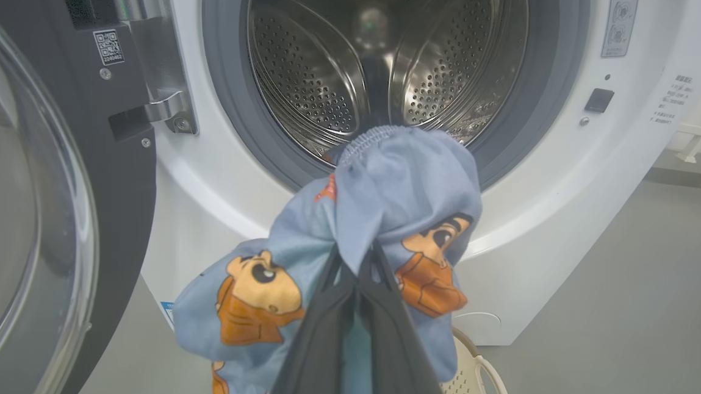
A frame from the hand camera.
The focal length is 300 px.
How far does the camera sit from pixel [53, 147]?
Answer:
Approx. 16.4 centimeters.
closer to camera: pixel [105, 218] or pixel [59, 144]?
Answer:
Pixel [59, 144].
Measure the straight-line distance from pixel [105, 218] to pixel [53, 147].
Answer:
Approx. 6.1 centimeters.
